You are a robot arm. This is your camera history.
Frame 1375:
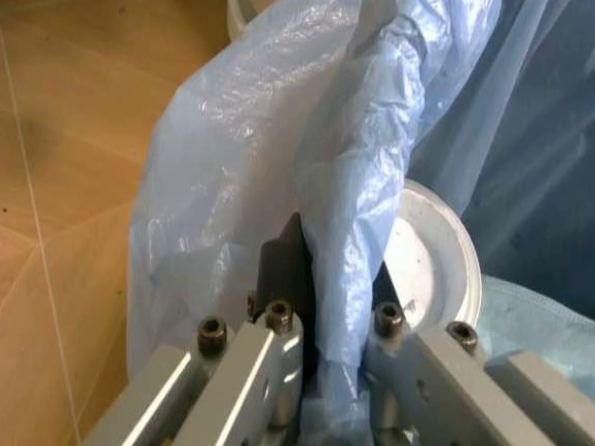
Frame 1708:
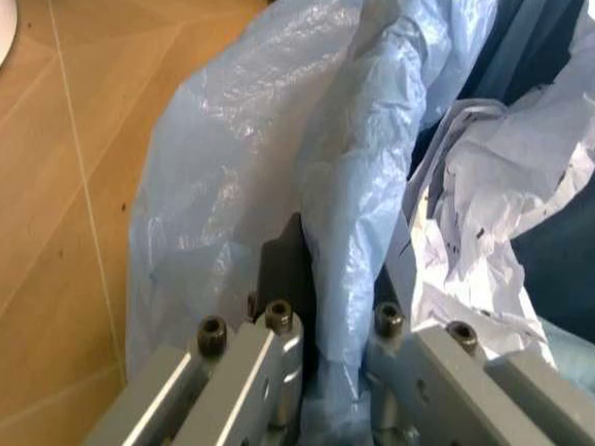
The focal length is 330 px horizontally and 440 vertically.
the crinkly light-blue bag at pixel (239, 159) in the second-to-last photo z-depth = 15.9 centimeters
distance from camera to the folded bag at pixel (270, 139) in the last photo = 15.9 centimeters
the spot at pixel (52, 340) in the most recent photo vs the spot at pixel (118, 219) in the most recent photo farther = the spot at pixel (118, 219) in the most recent photo
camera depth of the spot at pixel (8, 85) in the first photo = 53.0 centimeters
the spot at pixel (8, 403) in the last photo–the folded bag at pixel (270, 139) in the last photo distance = 38.4 centimeters
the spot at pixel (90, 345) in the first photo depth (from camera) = 39.9 centimeters
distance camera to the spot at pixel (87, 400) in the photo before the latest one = 37.6 centimeters
